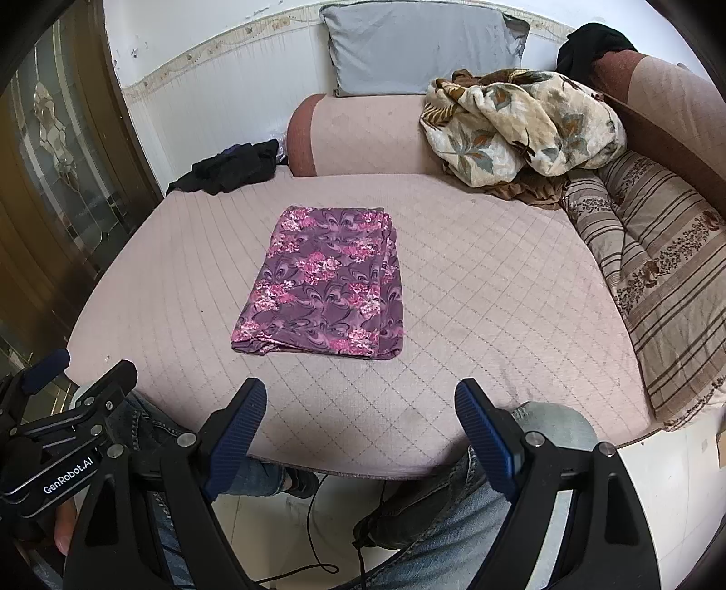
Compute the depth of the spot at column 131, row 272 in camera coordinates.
Maybe 52.9 centimetres.
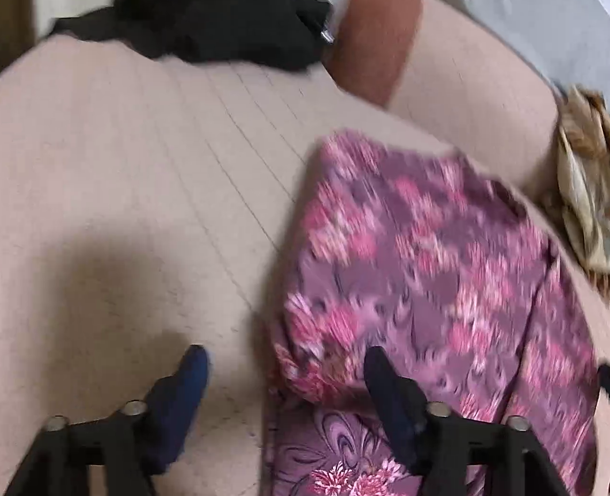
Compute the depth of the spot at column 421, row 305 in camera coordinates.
Maybe 18.3 centimetres.
